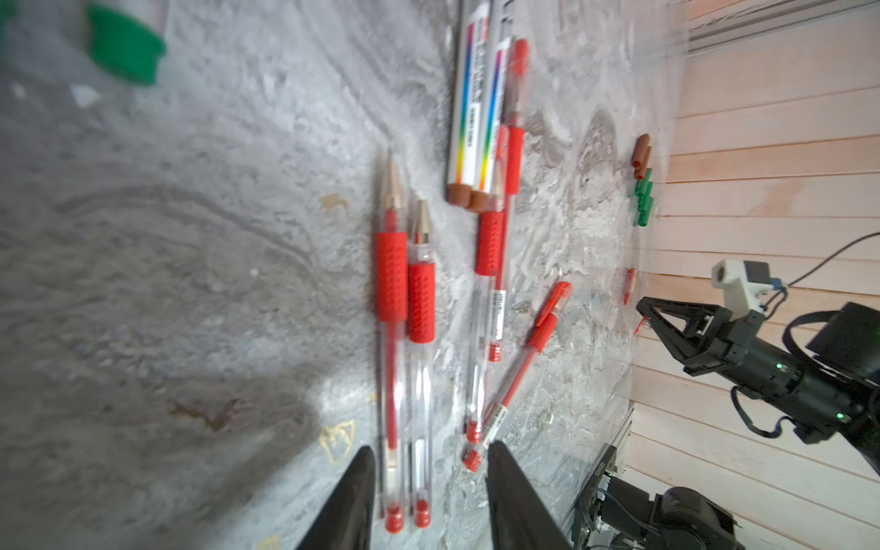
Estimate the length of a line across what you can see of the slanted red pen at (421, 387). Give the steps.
Physical size ≈ 13.3 cm
Endpoints: (421, 200), (421, 527)
Size in the image = 527 − 200 = 327 px
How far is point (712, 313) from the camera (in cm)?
37.2
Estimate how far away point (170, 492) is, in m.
0.072
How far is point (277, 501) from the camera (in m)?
0.092
